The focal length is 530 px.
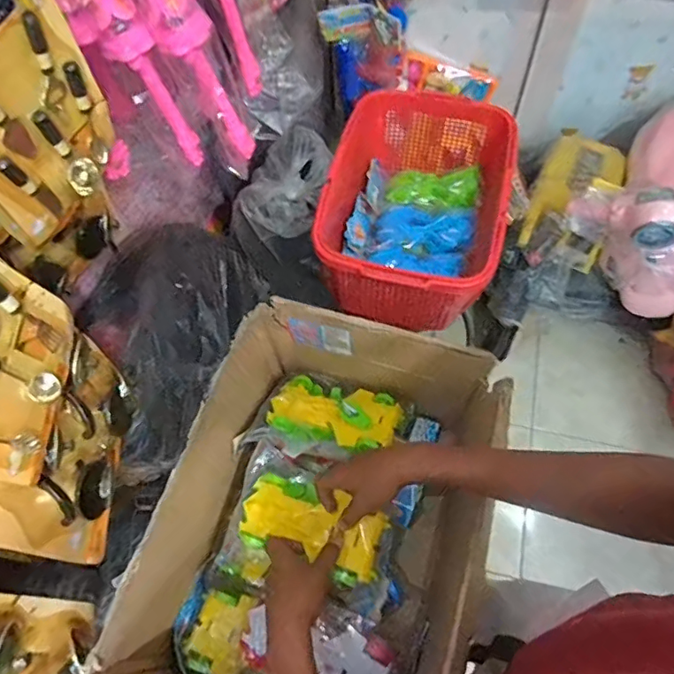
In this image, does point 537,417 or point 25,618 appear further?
point 537,417

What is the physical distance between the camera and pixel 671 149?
133.7cm

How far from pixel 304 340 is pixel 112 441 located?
325 mm

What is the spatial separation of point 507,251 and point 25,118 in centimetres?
115.9

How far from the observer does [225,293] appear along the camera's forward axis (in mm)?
1177

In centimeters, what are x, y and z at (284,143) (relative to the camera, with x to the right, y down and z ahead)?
(-11.4, -41.7, 113.5)

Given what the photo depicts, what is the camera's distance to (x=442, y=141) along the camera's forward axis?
1.319 metres

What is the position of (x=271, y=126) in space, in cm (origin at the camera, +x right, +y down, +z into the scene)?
(-15.5, -49.6, 124.0)

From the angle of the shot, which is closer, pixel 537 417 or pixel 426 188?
pixel 426 188

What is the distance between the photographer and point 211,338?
1100 mm

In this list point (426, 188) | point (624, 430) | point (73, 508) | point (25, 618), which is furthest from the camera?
point (624, 430)

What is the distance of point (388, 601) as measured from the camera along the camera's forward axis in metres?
0.643

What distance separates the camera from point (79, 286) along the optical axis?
1.114 meters

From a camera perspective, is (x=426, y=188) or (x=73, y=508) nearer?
(x=73, y=508)

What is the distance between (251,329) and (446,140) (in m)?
0.913

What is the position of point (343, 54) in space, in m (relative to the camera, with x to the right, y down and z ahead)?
(0.016, -0.701, 1.303)

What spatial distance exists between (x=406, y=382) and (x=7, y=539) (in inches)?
19.43

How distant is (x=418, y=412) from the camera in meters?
0.727

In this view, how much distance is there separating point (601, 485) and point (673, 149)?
126.8 centimetres

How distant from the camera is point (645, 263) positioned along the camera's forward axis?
1175mm

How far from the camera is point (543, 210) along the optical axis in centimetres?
132.1

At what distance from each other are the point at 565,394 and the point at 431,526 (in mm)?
891

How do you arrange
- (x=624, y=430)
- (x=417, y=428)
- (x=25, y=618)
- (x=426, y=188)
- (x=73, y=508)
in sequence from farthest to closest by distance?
1. (x=624, y=430)
2. (x=426, y=188)
3. (x=417, y=428)
4. (x=73, y=508)
5. (x=25, y=618)
